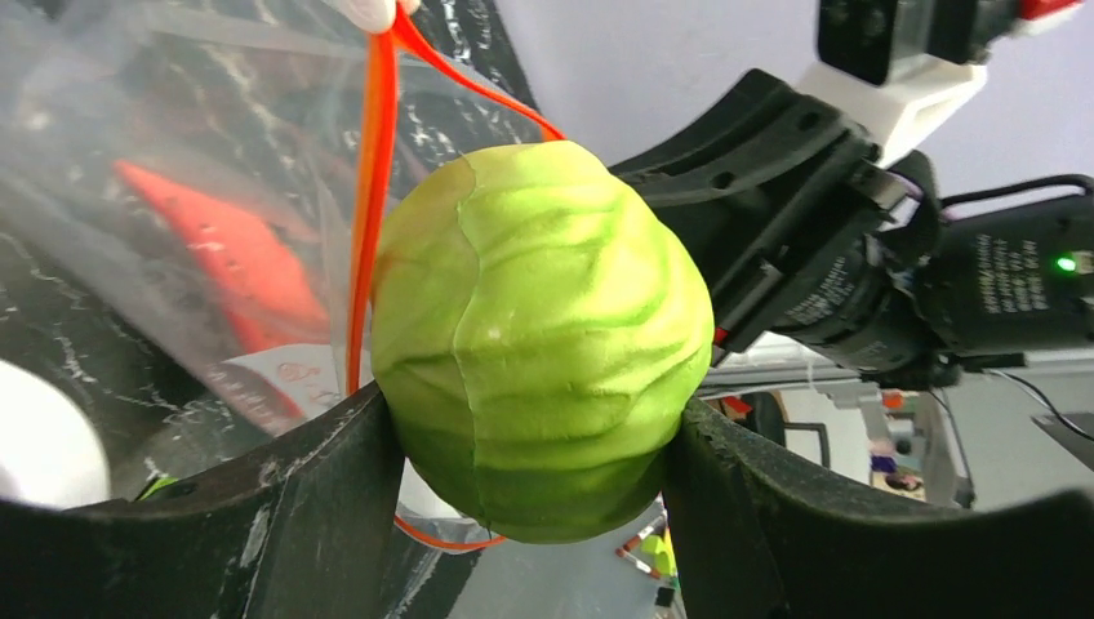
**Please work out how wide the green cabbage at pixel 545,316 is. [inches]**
2.7 in

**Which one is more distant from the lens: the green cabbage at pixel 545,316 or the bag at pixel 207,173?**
the bag

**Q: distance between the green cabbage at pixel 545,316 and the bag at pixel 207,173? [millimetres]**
344 mm

